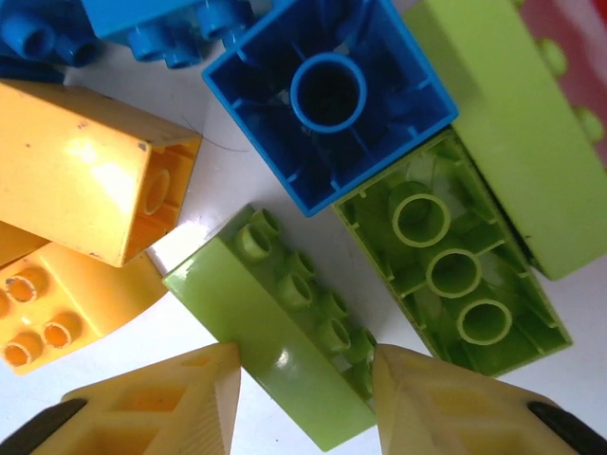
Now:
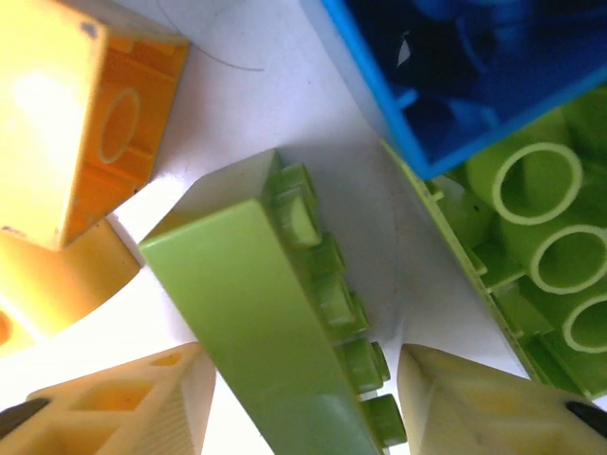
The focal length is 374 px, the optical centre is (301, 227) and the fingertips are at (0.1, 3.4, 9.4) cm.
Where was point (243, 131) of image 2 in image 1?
[238, 190]
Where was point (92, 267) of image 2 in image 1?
[136, 285]
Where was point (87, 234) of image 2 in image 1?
[134, 263]
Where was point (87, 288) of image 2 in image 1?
[133, 299]
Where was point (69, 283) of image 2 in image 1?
[121, 295]
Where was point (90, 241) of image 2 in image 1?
[135, 267]
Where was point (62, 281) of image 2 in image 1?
[116, 293]
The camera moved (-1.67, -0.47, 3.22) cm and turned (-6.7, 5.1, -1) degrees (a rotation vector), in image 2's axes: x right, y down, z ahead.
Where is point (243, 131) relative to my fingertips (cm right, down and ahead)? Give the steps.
In image 1: (238, 190)
Lens distortion: small
With the camera's turn undone = (238, 190) rotated by (6.7, -5.1, 1) degrees = (203, 142)
Shift in x = 203 − 243 = -40 px
Pixels from centre = 203 − 301 = -98 px
Depth = (focal length × move right − pixels from centre × move ahead) / shift = (374 × (-1.67) − (-98) × 3.22) / (-40) = (-624.58 − (-315.56)) / (-40) = -309.02 / (-40) = 7.7 cm
Right of the camera = (x − centre x) × depth / focal length = (243 − 301) × 7.7 / 374 = -1.2 cm
Down from the camera = (y − centre y) × depth / focal length = (131 − 227) × 7.7 / 374 = -2.0 cm
From the fingertips = (right, down, depth) − fingertips = (-1.2, -2.0, 7.7) − (0.1, 3.4, 9.4) = (-1.3, -5.4, -1.7) cm
If I closed now, would that point be between the fingertips? no
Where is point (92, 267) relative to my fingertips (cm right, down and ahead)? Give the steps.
In image 1: (136, 285)
Lens distortion: small
With the camera's turn undone = (136, 285) rotated by (6.7, -5.1, 1) degrees = (96, 239)
Shift in y = 239 − 267 = -28 px
Pixels from centre = 239 − 227 = 12 px
Depth = (focal length × move down − pixels from centre × move ahead) / shift = (374 × (-0.47) − 12 × 3.22) / (-28) = (-175.78 − 38.64) / (-28) = -214.42 / (-28) = 7.7 cm
Right of the camera = (x − centre x) × depth / focal length = (92 − 301) × 7.7 / 374 = -4.3 cm
Down from the camera = (y − centre y) × depth / focal length = (267 − 227) × 7.7 / 374 = 0.8 cm
From the fingertips = (right, down, depth) − fingertips = (-4.3, 0.8, 7.7) − (0.1, 3.4, 9.4) = (-4.4, -2.6, -1.7) cm
If I closed now, would that point be between the fingertips? no
